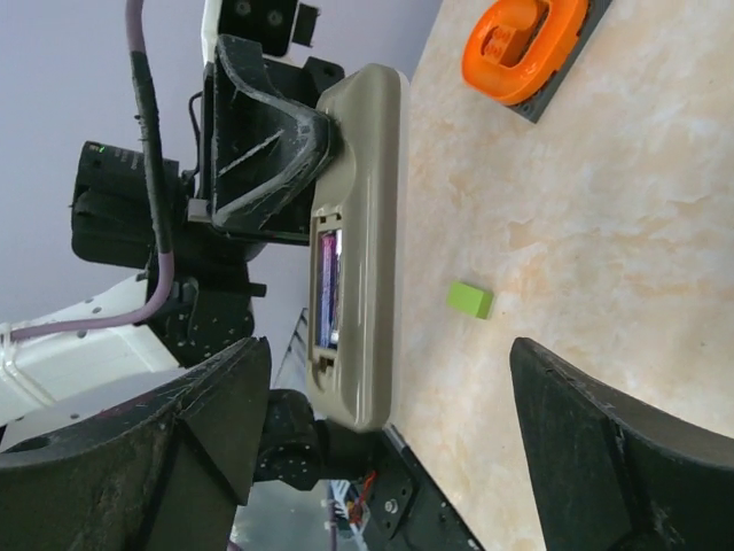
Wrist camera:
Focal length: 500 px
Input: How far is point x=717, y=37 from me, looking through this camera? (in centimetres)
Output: About 32.3 cm
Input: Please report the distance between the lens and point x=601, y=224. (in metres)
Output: About 0.371 m
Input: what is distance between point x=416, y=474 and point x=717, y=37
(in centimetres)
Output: About 43.9 cm
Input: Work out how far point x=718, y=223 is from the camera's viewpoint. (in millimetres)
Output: About 296 mm
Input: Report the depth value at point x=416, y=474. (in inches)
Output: About 19.1 in
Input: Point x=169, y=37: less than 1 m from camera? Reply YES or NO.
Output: YES
